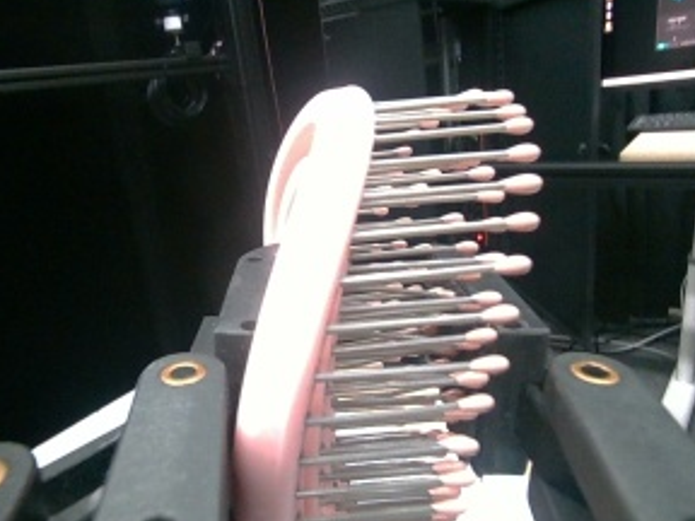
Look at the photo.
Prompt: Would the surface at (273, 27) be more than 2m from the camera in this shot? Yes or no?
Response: No.

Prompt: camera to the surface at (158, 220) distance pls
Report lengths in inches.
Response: The depth is 51.5in.

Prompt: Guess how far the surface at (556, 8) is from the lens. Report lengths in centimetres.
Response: Around 142.8cm.

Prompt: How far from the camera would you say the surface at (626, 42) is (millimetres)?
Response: It's about 1329mm away.

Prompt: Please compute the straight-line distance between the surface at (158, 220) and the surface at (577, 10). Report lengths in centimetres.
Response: The distance is about 119.6cm.

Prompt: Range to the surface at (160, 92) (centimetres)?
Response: About 124.2cm from the camera.

